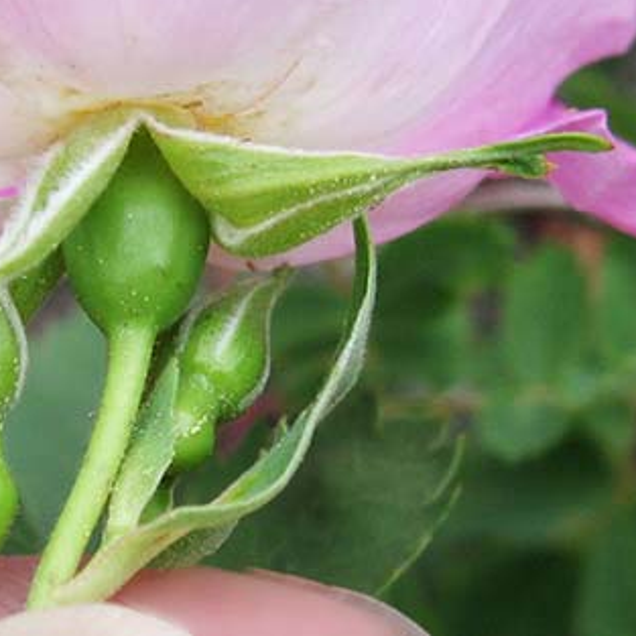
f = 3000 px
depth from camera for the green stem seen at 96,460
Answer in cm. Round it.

Depth: 13 centimetres.

